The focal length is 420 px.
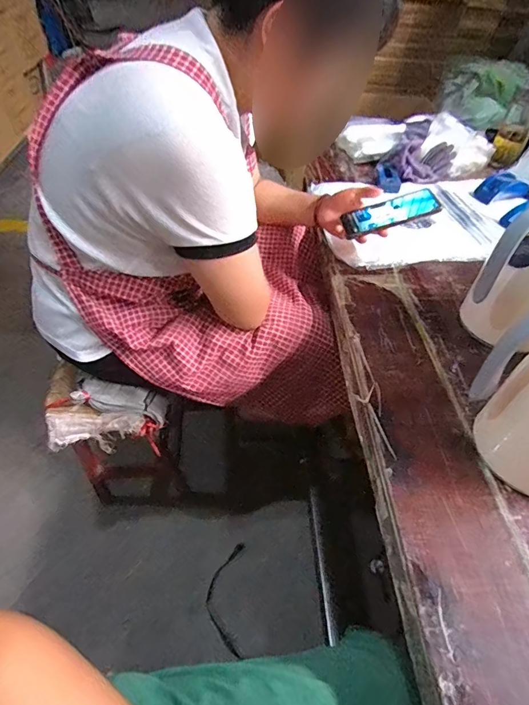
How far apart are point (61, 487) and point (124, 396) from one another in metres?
0.521

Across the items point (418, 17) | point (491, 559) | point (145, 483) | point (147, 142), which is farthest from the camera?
point (418, 17)

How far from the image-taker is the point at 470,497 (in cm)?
48.9

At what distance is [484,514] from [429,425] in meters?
0.123

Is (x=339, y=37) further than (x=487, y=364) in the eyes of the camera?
Yes

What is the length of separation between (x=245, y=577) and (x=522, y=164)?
1.277 metres

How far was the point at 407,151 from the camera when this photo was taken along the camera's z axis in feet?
3.394

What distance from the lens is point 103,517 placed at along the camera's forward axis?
1103 mm

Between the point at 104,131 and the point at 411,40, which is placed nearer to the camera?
the point at 104,131

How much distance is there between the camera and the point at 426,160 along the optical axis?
104.1 centimetres

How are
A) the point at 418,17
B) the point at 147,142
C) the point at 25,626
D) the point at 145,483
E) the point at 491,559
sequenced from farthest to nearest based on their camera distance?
the point at 418,17 → the point at 145,483 → the point at 147,142 → the point at 491,559 → the point at 25,626

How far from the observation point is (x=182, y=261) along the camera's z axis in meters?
0.608

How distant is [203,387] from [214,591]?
0.596m

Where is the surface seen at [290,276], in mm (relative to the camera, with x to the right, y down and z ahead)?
(52, -152, 838)

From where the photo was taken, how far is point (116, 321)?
677mm

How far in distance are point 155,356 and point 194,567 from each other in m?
0.646

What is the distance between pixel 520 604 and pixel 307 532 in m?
0.716

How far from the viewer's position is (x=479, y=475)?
507 mm

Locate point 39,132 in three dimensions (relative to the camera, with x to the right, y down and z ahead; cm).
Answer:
(-31.2, -30.6, 58.1)

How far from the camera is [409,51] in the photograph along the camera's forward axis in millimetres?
2148

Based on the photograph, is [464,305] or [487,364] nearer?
[487,364]

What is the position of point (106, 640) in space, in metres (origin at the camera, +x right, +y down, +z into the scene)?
(-0.358, 0.654, 0.949)

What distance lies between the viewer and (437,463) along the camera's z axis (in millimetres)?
519
